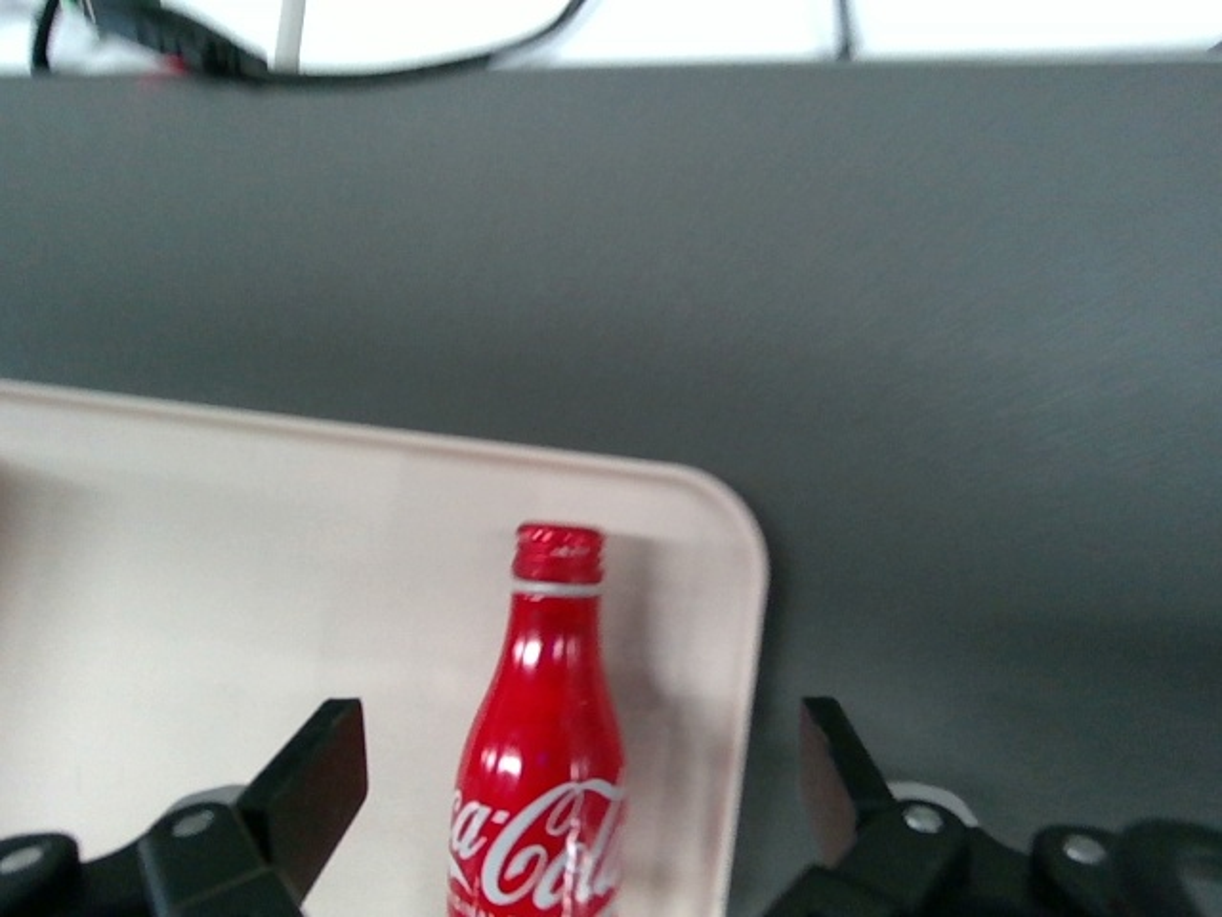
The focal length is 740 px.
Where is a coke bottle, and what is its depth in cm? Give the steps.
Location: (537, 820)
Endpoints: (475, 719), (615, 723)
Span in the image = sqrt((615 - 475)^2 + (723 - 719)^2) = 140 px
Physical span: about 4.2 cm
Distance = focal length * physical span / span in the image = 740 * 4.2 / 140 = 22.2 cm
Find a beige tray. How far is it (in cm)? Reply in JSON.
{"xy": [214, 572], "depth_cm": 28.3}
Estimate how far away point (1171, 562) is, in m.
0.229
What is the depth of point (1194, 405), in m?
0.234
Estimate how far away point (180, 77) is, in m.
0.316
